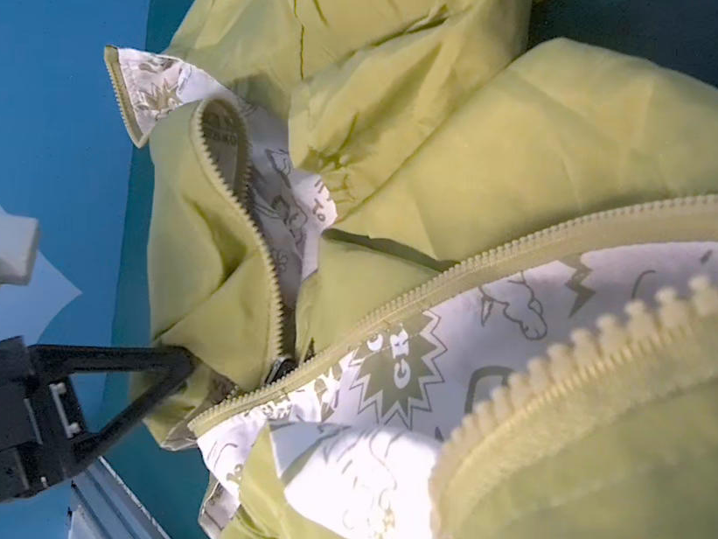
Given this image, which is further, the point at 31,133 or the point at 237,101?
the point at 31,133

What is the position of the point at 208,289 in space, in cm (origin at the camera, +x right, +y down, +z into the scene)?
(-7.6, 0.9, 33.5)

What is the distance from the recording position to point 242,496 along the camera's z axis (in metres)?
0.272

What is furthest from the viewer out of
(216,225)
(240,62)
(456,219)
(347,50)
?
(240,62)

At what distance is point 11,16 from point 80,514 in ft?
1.619

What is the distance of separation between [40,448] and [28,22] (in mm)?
521

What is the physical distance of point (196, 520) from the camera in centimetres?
49.3

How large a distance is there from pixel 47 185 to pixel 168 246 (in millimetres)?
419

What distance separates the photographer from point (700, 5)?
192mm

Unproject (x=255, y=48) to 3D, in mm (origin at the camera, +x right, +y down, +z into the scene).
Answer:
(-53, -115, 344)

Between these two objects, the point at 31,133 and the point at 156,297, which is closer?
the point at 156,297

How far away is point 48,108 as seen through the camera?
687mm

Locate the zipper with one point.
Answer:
(669, 330)

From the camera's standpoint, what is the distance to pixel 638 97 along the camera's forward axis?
15.9 cm

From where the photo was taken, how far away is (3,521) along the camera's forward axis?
2.396ft

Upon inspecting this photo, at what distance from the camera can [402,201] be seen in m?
0.253

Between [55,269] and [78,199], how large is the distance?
7.8 centimetres

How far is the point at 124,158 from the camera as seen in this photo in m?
0.721
